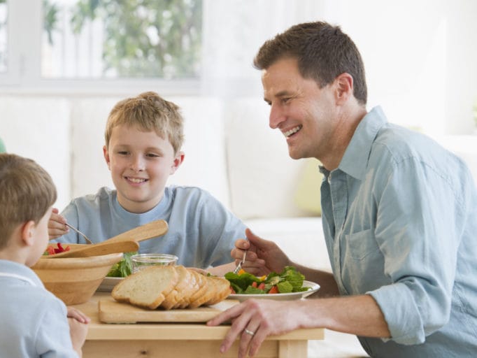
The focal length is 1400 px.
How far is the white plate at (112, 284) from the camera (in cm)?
268.4
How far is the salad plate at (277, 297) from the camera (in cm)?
256.3
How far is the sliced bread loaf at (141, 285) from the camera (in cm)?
246.2
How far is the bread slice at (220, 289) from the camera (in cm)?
249.1
